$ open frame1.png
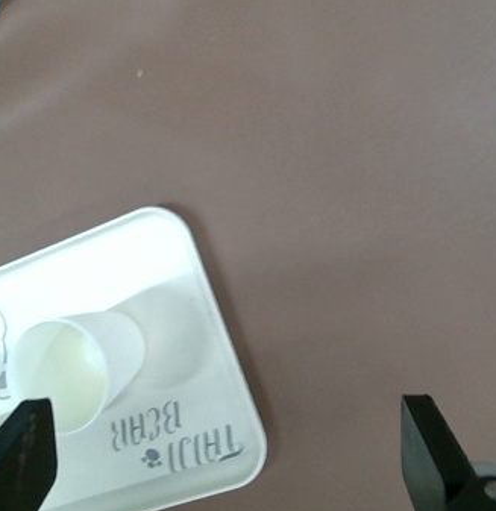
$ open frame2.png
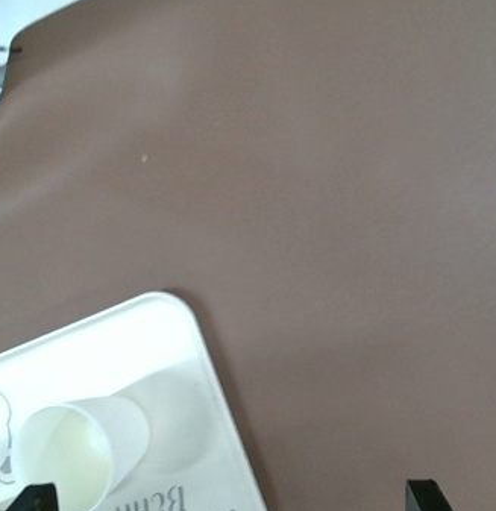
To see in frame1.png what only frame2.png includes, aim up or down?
Up
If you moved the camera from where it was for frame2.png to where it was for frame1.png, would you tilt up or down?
Down
